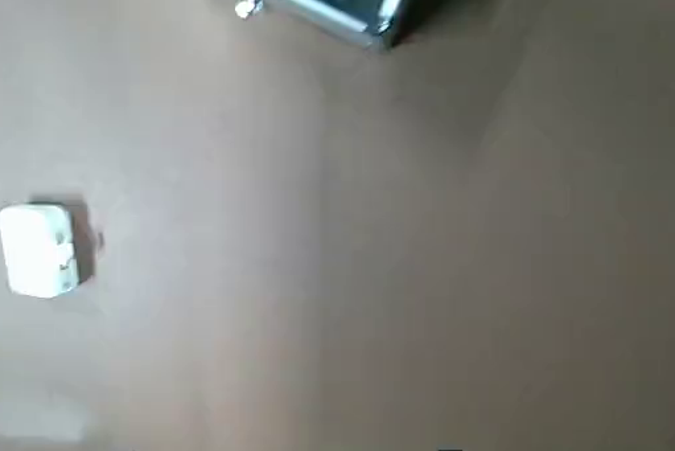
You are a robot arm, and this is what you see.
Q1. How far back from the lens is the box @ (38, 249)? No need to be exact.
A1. 607 mm

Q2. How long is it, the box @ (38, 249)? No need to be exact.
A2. 115 mm

